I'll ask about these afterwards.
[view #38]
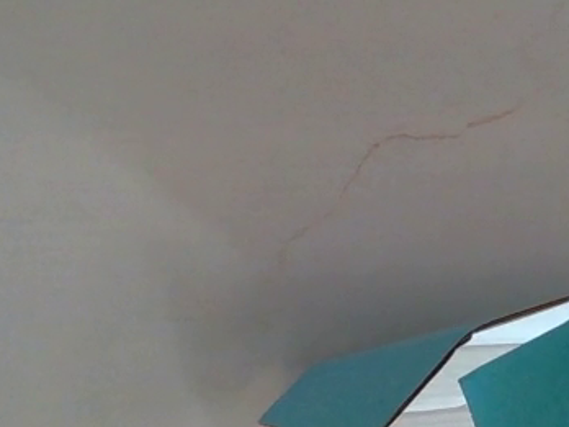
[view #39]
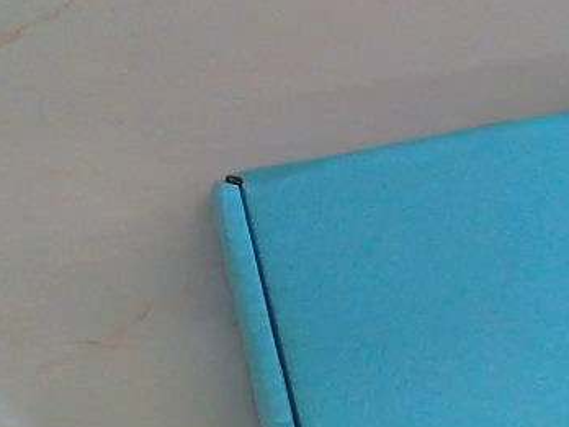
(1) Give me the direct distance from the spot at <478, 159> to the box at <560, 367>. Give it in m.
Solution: Just about 0.055 m.
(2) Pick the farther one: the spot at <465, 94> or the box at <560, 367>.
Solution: The spot at <465, 94> lies farther out.
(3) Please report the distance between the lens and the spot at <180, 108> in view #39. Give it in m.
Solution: Somewhere near 0.169 m.
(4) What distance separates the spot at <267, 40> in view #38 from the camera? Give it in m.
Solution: Approximately 0.266 m.
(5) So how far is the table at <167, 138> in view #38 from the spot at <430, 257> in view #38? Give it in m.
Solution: They're about 0.118 m apart.
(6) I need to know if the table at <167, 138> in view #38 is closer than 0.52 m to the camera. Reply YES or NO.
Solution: YES.
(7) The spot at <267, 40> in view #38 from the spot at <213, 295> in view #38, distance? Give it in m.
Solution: Around 0.103 m, point to point.
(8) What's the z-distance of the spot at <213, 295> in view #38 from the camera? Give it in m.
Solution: The camera is 0.254 m from the spot at <213, 295> in view #38.
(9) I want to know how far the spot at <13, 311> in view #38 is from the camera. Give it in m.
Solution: About 0.241 m from the camera.
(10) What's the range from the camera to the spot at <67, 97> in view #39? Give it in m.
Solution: 0.164 m or so.
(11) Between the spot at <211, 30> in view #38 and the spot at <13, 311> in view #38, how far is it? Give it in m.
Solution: Close to 0.128 m.
